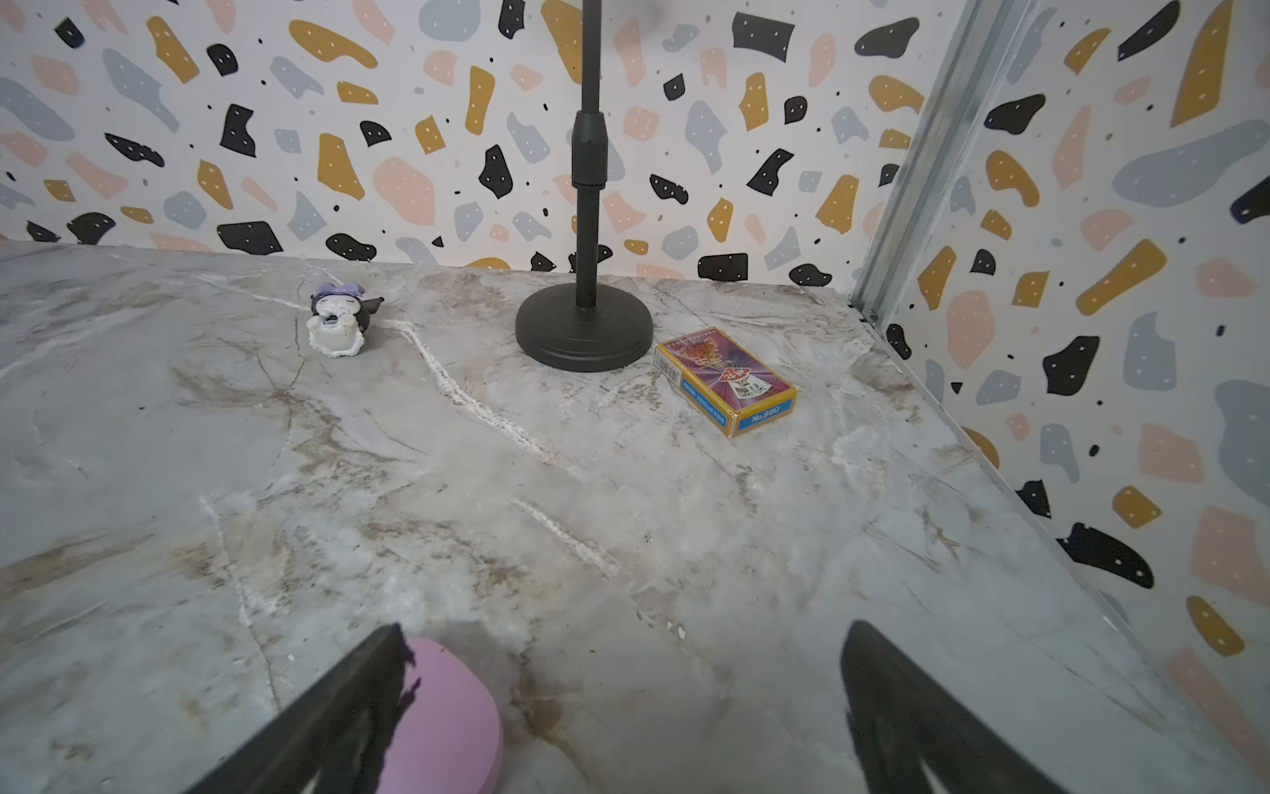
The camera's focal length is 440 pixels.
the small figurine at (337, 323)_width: 1.6 inches
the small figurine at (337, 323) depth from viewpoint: 12.2 inches
